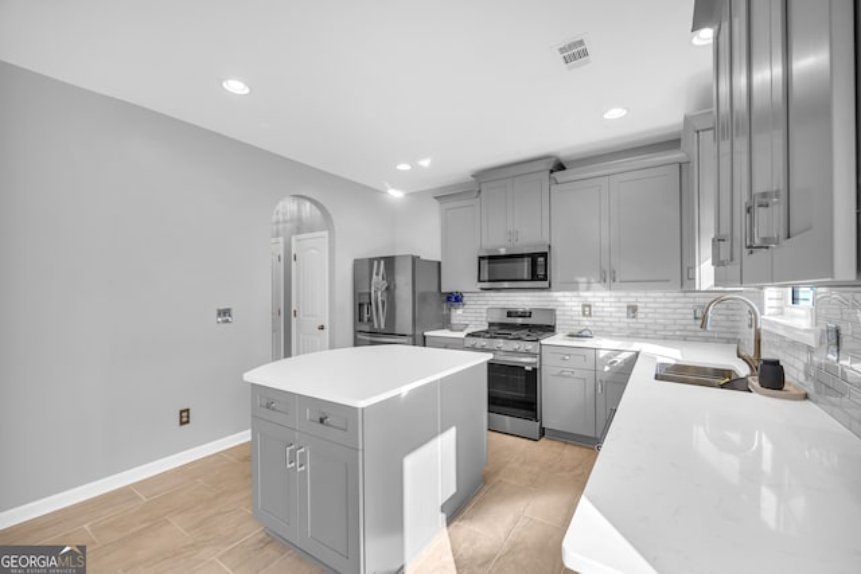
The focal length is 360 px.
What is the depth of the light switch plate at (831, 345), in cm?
118.9
